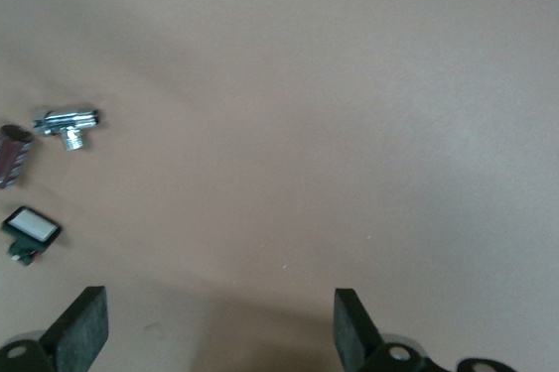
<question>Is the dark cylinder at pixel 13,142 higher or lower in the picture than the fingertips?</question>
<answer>In the picture, the dark cylinder at pixel 13,142 appears higher than the fingertips.</answer>
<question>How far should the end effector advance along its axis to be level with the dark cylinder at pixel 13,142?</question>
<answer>20.7 centimeters from the fingertips.</answer>
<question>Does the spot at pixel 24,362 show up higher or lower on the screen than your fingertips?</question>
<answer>In the picture, the spot at pixel 24,362 appears lower than the fingertips.</answer>
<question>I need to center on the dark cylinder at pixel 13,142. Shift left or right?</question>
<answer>Left, judging by the image.</answer>
